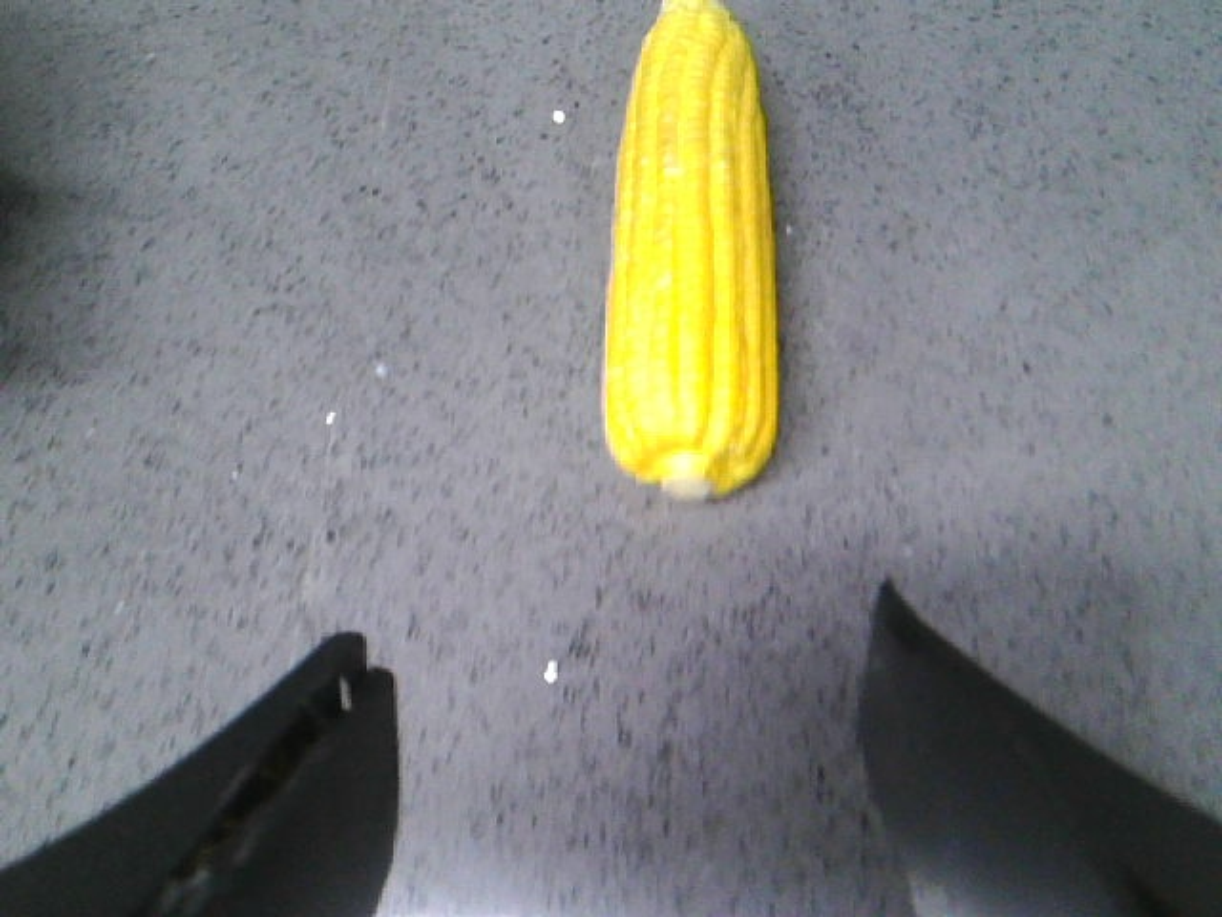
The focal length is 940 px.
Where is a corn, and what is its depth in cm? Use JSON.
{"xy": [690, 373], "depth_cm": 24.7}
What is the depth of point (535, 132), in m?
0.338
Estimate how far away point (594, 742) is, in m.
0.260
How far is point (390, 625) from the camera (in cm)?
27.5
